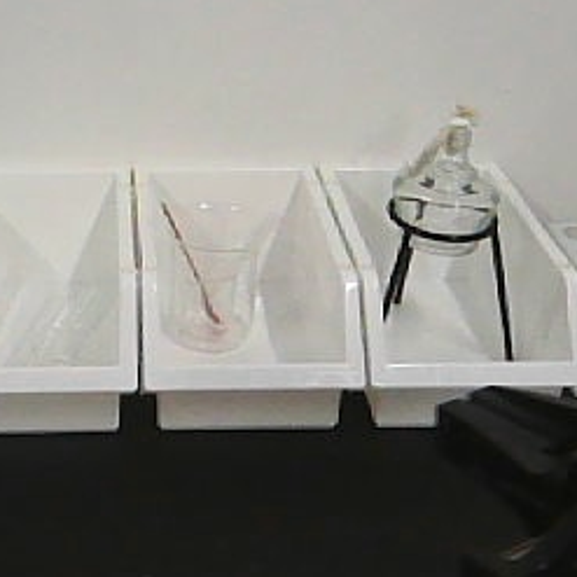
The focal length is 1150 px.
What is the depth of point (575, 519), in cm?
37.2
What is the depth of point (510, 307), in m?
0.911
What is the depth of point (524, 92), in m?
0.962
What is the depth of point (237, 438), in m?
0.832
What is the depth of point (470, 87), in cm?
95.3
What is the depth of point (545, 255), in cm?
86.2
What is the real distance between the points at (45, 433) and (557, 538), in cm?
49.8
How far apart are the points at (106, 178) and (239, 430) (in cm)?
25.2
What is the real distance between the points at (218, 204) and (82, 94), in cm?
14.9
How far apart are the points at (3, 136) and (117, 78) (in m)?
0.108
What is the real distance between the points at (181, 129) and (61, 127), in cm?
10.0
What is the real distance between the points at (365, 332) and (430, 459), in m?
0.368
